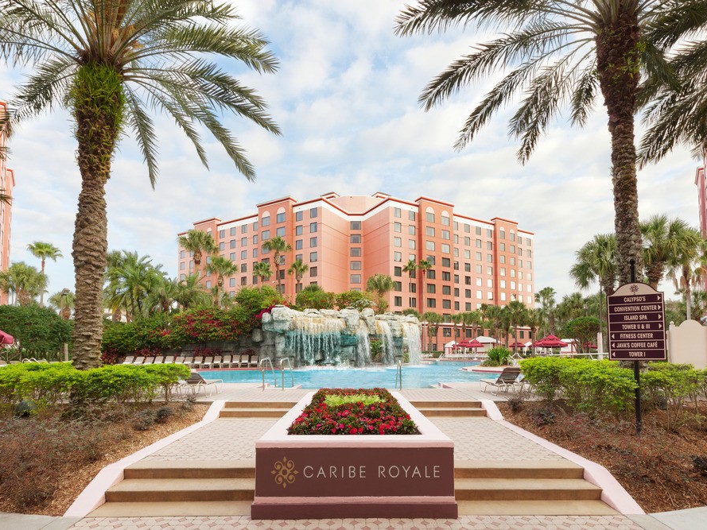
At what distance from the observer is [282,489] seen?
5.54m

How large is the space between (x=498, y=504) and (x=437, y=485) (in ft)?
3.39

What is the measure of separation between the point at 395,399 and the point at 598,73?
834cm

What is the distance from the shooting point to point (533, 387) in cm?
1098

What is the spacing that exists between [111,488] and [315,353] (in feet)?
87.5

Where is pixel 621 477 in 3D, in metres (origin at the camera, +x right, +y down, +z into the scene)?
(3.53, 2.80, 6.35)

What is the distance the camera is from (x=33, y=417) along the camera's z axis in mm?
8658

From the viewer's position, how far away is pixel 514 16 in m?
11.2

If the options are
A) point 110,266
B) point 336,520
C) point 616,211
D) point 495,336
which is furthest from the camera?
point 495,336

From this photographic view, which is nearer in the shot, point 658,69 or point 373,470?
point 373,470

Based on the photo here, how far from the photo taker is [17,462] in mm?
6350

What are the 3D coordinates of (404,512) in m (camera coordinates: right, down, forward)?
(0.58, 2.80, 5.46)

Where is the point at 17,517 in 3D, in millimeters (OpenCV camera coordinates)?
(-3860, 2903, 5569)

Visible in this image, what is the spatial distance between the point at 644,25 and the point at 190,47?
428 inches

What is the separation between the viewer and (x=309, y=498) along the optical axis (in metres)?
5.51

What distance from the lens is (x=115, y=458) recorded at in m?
7.24

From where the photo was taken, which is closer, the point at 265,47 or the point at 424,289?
the point at 265,47

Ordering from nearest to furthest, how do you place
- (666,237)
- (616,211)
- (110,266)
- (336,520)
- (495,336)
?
(336,520)
(616,211)
(666,237)
(110,266)
(495,336)

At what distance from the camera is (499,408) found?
1114 cm

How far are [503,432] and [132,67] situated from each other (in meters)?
10.9

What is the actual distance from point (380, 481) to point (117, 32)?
1014 cm

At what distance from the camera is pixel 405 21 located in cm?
1102

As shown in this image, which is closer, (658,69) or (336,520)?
(336,520)
